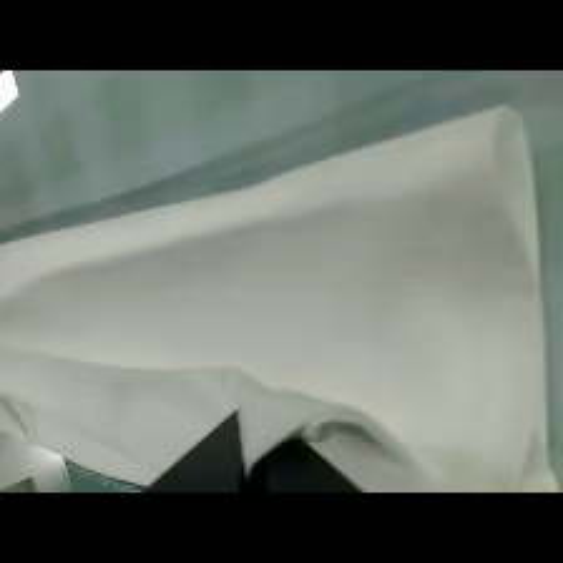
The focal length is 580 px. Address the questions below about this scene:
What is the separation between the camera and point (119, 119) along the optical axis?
331 mm

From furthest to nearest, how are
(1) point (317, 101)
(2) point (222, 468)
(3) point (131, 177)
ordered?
(3) point (131, 177)
(1) point (317, 101)
(2) point (222, 468)

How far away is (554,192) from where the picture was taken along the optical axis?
0.182 m

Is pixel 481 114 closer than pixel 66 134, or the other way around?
pixel 481 114

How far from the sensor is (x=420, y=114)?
0.662 ft

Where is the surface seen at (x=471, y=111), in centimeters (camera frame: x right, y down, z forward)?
(7.5, -6.6, 19.0)

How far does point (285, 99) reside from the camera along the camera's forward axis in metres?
0.242

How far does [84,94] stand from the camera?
35.0 centimetres

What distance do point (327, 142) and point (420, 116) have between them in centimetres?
4.1

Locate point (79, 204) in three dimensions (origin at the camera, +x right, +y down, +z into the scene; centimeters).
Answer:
(-11.1, -7.3, 38.8)

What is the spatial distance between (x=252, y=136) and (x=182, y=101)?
0.052 metres

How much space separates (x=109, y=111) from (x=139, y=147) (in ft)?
0.111

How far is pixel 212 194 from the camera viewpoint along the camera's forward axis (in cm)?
28.9

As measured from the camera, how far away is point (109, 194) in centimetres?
35.8

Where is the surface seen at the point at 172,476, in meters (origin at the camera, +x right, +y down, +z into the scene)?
(-0.017, 0.039, 0.138)

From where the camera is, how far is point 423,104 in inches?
7.89

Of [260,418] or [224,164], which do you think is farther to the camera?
[224,164]

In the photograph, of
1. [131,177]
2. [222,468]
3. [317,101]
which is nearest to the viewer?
[222,468]

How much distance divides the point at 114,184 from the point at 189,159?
76 millimetres

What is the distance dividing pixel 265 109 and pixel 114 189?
13.6 centimetres

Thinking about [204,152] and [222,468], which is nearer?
[222,468]

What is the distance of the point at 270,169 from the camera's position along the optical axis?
10.14 inches
